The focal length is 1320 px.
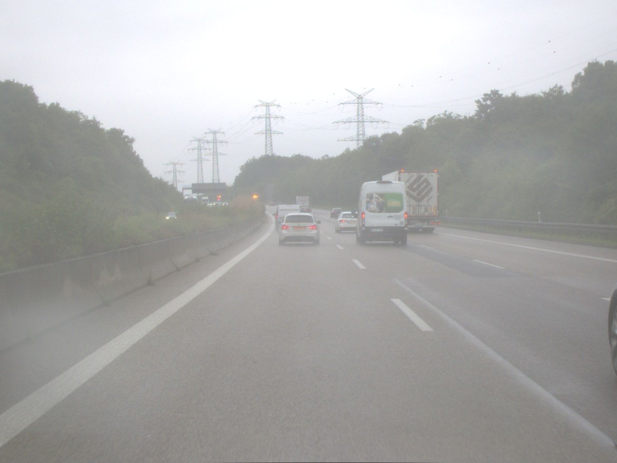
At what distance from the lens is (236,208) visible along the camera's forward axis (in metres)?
62.6

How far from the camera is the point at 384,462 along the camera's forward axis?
317 inches

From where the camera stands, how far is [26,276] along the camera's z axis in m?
15.2

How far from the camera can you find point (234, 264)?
3673 centimetres

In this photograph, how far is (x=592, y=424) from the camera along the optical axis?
9383mm

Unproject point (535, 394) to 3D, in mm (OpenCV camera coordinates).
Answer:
(1880, 1340, 10934)

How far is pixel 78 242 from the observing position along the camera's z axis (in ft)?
60.4

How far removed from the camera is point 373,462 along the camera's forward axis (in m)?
8.00

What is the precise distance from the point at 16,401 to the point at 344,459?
11.0 feet

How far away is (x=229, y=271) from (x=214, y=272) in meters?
0.91

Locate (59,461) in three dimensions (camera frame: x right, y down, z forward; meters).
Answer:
(-1.52, 1.40, 8.11)

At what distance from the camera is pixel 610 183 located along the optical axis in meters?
73.4

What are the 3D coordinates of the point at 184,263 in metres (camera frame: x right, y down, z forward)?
(-3.03, 0.78, 32.44)

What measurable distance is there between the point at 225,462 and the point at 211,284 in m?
19.1

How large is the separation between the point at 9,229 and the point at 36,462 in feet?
32.0

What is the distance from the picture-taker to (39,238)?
57.3ft
